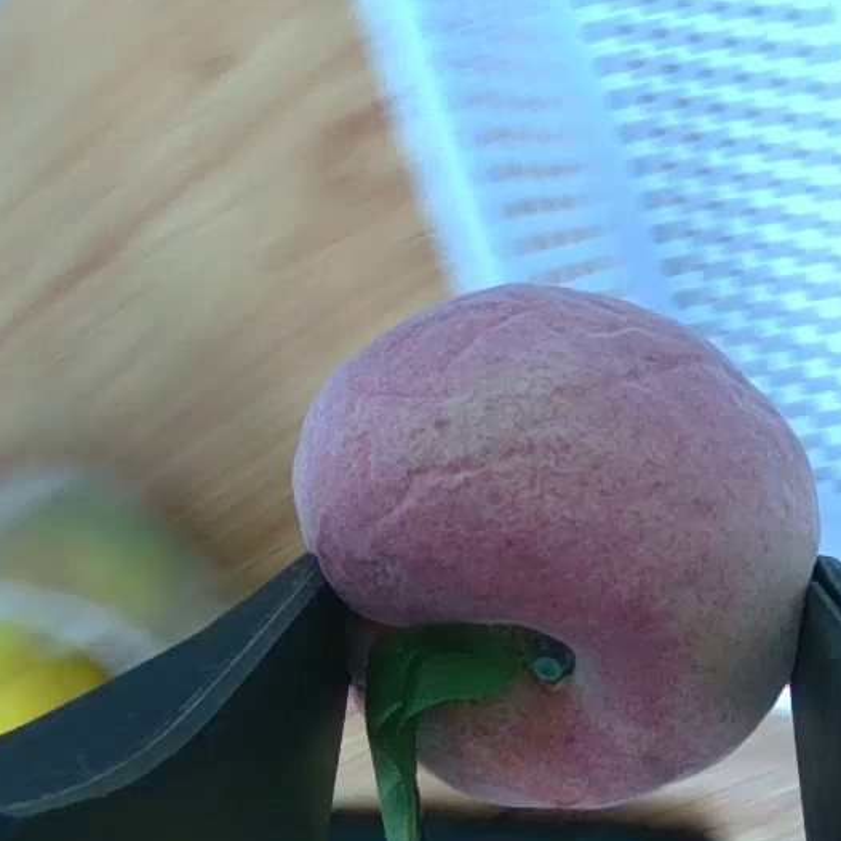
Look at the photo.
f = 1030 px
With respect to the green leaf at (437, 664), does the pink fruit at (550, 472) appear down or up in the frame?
Up.
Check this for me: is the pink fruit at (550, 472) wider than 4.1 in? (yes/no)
No.
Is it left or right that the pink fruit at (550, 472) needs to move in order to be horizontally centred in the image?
Left.
